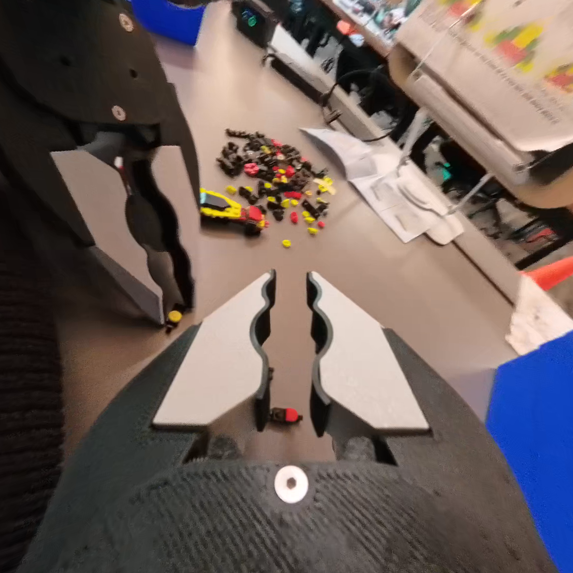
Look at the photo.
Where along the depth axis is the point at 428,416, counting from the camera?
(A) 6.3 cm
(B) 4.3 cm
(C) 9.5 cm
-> A
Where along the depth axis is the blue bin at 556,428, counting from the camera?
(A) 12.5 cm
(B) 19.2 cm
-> B
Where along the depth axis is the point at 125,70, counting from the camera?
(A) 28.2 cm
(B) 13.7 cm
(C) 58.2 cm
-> B
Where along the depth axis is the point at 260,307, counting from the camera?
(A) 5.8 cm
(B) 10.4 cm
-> B
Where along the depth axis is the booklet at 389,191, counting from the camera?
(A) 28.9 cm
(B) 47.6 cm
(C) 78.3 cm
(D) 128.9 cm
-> B
